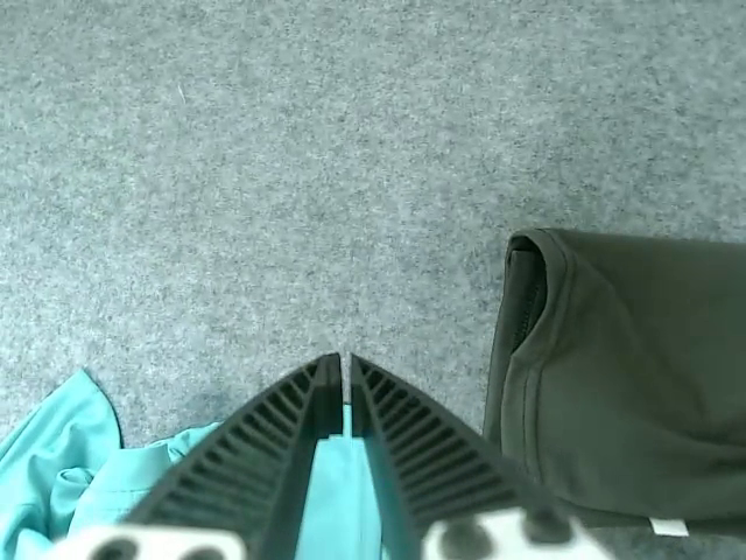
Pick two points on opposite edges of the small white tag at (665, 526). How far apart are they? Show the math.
Physical span ≈ 1.7 cm
Opposite edges: (651, 526), (686, 528)
Apparent span = sqrt((686 - 651)^2 + (528 - 526)^2) = 35 px
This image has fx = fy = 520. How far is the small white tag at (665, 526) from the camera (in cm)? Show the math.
Distance = focal length * physical span / apparent span = 520 * 1.7 / 35 = 25.3 cm
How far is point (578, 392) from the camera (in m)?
0.29
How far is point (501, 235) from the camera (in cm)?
30.9
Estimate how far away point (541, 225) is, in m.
0.31
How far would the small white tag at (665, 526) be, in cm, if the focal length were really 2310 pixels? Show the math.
Distance = focal length * physical span / apparent span = 2310 * 1.7 / 35 = 112.2 cm
